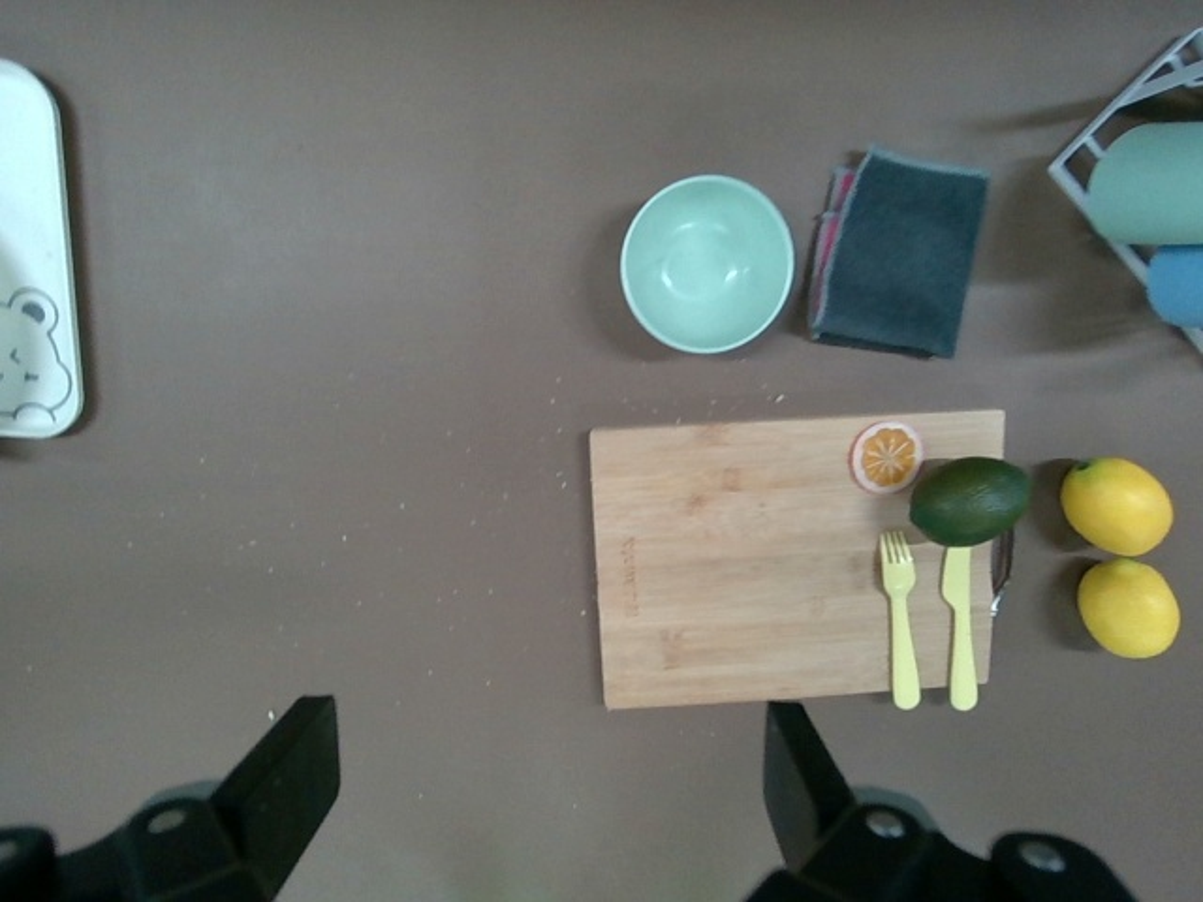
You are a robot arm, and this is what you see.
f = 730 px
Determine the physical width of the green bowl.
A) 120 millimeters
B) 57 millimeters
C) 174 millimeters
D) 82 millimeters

A)

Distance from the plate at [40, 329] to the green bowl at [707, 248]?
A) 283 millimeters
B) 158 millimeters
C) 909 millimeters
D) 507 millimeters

D)

